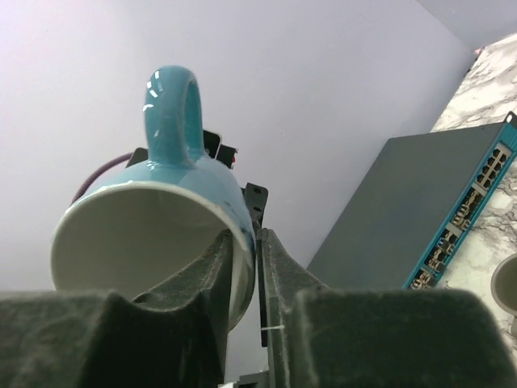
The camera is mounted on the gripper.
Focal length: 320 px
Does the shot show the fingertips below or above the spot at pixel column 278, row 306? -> The fingertips appear above the spot at pixel column 278, row 306 in the shot.
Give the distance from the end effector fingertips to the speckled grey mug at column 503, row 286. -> Distance from the claw tips to the speckled grey mug at column 503, row 286 is estimated at 30.6 cm.
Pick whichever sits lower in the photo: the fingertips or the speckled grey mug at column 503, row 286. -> The speckled grey mug at column 503, row 286 is lower in the photo.
